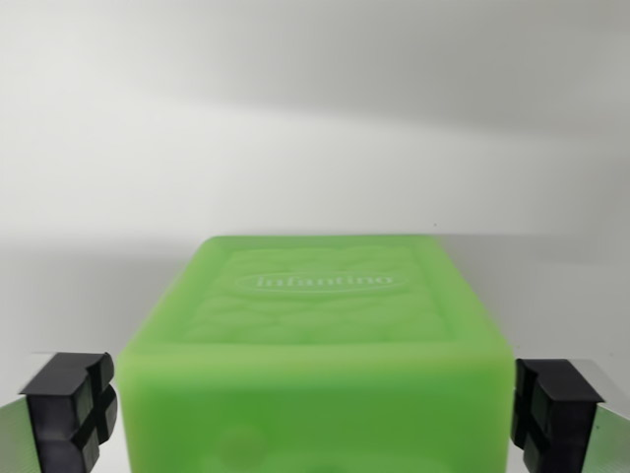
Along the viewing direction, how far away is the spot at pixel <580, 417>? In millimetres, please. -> about 89 millimetres
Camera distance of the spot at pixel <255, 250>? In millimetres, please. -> about 113 millimetres
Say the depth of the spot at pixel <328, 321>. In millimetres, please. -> about 79 millimetres
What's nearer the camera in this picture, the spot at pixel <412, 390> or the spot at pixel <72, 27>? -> the spot at pixel <412, 390>
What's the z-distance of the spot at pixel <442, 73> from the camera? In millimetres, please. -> about 108 millimetres
